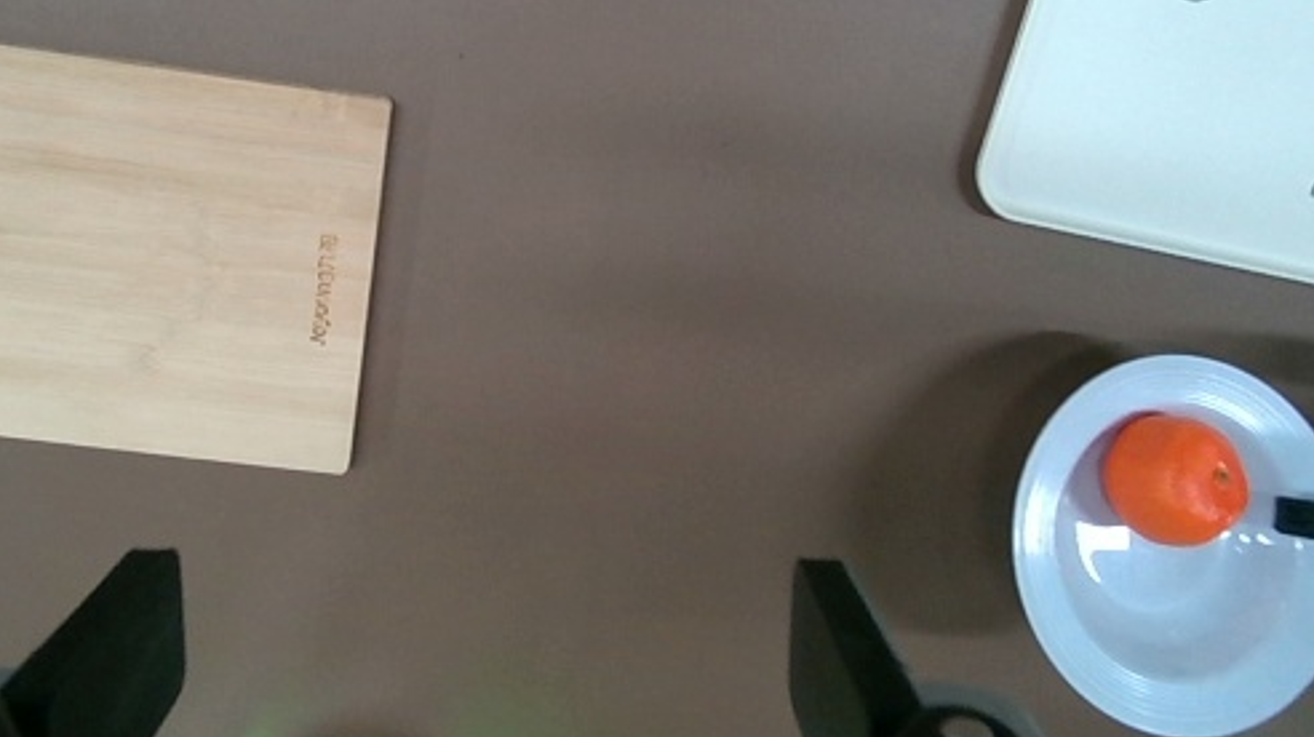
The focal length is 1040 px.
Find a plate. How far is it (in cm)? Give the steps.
Pixel: (1189, 642)
Endpoints: (1157, 356), (1206, 735)
Apparent span = sqrt((1206 - 1157)**2 + (735 - 356)**2) = 382 px
Real span ~ 25.6 cm
Depth = focal length * real span / apparent span = 1040 * 25.6 / 382 = 69.7 cm
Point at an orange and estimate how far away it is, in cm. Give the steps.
Pixel: (1176, 487)
Endpoints: (1147, 538), (1203, 426)
Apparent span = sqrt((1203 - 1147)**2 + (538 - 426)**2) = 125 px
Real span ~ 8.0 cm
Depth = focal length * real span / apparent span = 1040 * 8.0 / 125 = 66.6 cm
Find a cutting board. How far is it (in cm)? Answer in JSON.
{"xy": [150, 238], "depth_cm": 60.5}
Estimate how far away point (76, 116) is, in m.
0.58
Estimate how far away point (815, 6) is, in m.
0.61
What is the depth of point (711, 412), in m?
0.67
